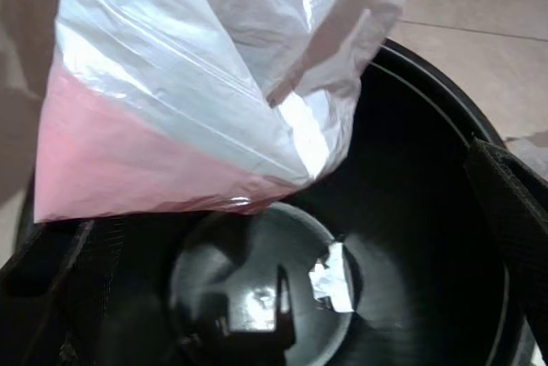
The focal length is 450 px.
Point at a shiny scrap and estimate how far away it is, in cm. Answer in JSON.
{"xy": [332, 278], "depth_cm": 46.1}
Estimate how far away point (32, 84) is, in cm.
53.5
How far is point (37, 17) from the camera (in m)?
0.564
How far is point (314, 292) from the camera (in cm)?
45.6
